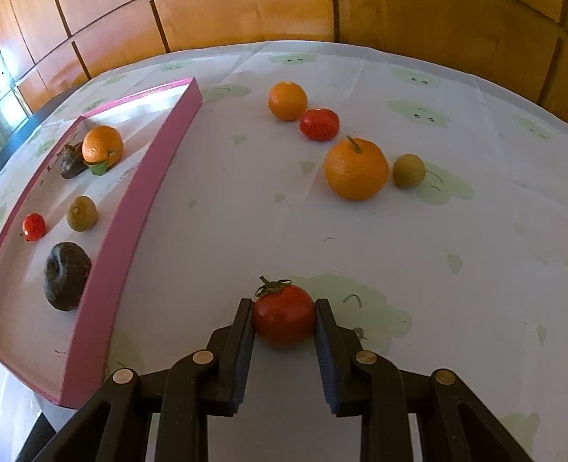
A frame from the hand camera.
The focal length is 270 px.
Find the distance between point (297, 41) and the camera.
Approximately 14.6 inches.

For this image, is point (339, 408) less than 5 inches away from the camera? (Y/N)
Y.

Nearer to camera: point (470, 303), or point (369, 59)?
Point (470, 303).

Estimate the camera's range to point (298, 90).
Approximately 8.2 inches.

what depth is point (87, 72) at
Approximately 22.1 inches.

Point (186, 382) is how far from the camera?
Approximately 2.5 inches.

